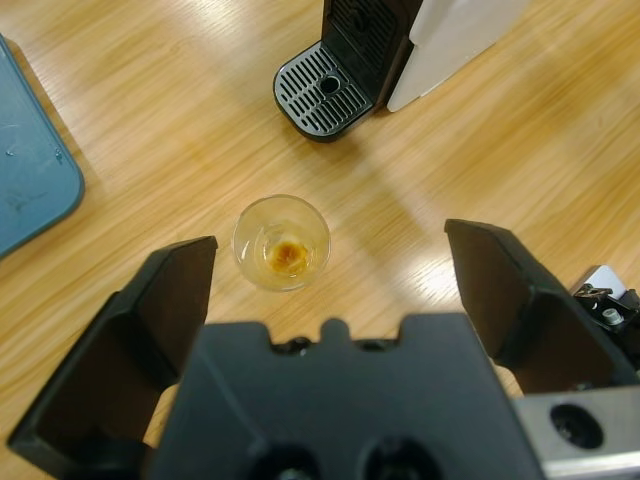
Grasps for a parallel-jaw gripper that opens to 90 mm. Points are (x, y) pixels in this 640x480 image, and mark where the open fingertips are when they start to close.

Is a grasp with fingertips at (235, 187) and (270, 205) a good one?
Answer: No

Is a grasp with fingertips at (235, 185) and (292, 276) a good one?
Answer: No

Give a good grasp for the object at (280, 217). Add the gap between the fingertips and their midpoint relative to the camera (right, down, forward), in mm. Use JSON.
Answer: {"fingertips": [[281, 226], [314, 188]], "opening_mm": 43, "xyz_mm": [-24, -44, 253]}

